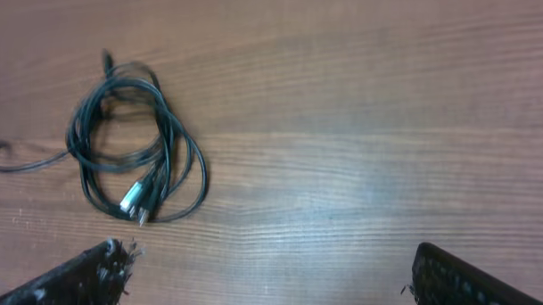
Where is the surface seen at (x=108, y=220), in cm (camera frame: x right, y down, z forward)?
(-16.6, 7.0, 29.5)

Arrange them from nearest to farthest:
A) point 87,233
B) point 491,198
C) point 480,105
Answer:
point 491,198 < point 480,105 < point 87,233

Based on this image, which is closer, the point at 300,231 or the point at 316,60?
the point at 300,231

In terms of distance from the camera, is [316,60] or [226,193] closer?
[226,193]

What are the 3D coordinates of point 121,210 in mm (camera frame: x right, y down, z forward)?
(-149, 57, 289)

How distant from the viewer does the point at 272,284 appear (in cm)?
24.5

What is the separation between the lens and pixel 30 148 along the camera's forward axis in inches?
13.68

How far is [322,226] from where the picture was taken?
25.2cm

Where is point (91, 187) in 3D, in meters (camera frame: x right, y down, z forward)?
(-0.192, 0.037, 0.307)

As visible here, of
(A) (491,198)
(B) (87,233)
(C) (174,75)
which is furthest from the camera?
(C) (174,75)

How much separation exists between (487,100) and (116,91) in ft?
1.253

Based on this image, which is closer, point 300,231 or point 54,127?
point 300,231

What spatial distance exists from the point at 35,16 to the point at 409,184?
0.559 meters

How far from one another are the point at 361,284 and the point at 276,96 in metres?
0.193

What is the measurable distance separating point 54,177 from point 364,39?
376 millimetres

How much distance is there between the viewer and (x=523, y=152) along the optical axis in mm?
239

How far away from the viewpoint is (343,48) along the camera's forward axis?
30.8cm

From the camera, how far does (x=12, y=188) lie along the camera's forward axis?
1.091 ft

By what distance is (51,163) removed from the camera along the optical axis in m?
0.334

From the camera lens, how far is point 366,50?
0.991 ft

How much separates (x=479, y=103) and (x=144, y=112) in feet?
1.125

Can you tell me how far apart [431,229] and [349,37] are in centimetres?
20.8

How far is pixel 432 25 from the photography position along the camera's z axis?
29.7cm
